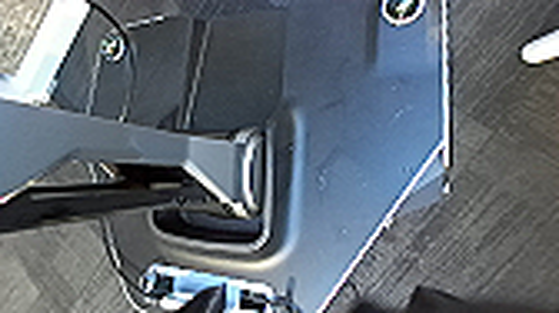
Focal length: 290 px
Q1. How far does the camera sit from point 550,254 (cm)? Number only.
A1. 53.0

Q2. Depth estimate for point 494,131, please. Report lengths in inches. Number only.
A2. 22.2

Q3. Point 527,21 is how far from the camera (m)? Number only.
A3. 0.571

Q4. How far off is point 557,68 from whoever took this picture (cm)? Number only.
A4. 54.3

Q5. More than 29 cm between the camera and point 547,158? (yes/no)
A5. Yes.

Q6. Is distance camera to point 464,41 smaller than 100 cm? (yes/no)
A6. Yes.

